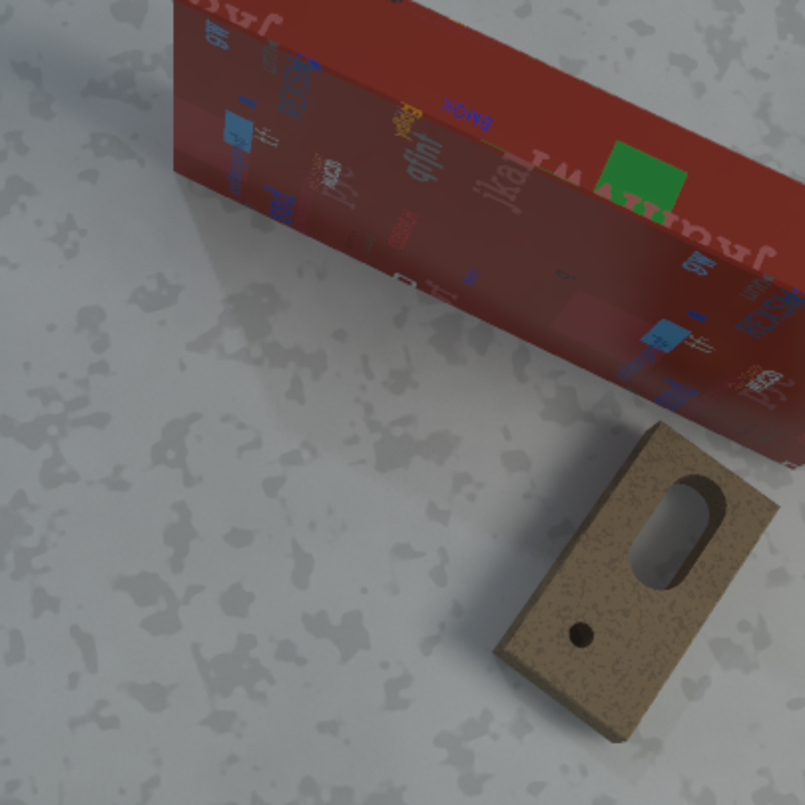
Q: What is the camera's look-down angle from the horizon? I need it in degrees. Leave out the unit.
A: 73
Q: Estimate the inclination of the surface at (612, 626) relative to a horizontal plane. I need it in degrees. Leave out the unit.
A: 0
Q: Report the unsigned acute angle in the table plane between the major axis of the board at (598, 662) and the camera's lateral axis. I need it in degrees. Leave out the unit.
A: 54
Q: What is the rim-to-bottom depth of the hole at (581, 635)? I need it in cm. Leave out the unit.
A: 1
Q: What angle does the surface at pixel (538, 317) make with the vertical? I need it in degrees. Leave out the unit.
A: 0
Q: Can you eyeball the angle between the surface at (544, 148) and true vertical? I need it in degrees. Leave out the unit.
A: 90
